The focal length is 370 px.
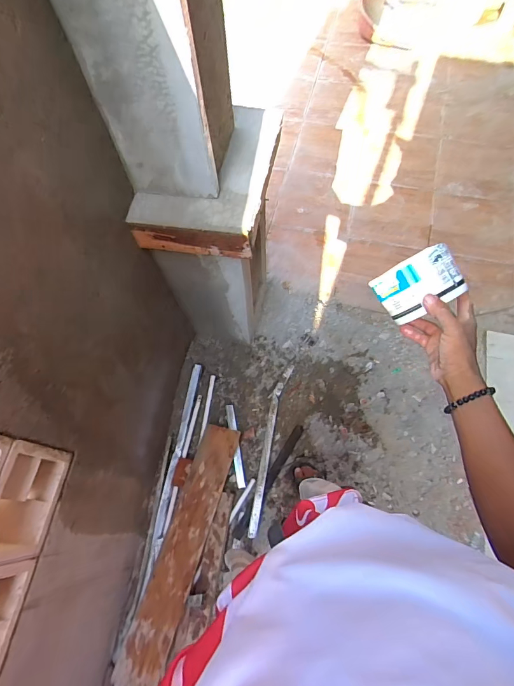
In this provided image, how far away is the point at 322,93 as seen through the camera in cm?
199.4

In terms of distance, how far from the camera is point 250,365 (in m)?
1.444

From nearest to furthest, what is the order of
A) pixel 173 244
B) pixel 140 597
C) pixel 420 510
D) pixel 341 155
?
pixel 173 244, pixel 140 597, pixel 420 510, pixel 341 155

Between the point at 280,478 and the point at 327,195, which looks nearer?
the point at 280,478

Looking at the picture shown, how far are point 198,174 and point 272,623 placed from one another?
79.9 centimetres

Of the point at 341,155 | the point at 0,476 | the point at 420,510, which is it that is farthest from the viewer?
the point at 341,155

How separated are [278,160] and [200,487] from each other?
1579mm

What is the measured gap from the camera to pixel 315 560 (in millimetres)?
357

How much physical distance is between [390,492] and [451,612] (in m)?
1.105

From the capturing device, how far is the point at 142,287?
3.218 feet

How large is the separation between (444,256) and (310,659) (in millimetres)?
451

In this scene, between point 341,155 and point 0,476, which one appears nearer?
point 0,476

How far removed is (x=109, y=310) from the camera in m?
0.856

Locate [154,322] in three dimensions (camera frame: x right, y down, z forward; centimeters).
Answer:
(-30.8, -6.2, 111.4)

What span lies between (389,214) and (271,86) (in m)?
1.058

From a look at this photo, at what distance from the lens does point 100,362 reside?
857mm

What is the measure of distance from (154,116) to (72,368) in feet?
1.711

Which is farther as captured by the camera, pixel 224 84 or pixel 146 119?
pixel 224 84

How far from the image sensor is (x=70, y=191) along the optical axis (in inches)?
26.35

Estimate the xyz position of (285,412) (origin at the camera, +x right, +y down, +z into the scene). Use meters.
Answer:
(0.104, 0.255, 1.352)

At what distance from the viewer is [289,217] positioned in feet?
5.846

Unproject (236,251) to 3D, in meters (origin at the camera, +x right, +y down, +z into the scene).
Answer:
(-0.050, -0.223, 0.902)

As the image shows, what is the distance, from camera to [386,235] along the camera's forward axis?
1.703 metres
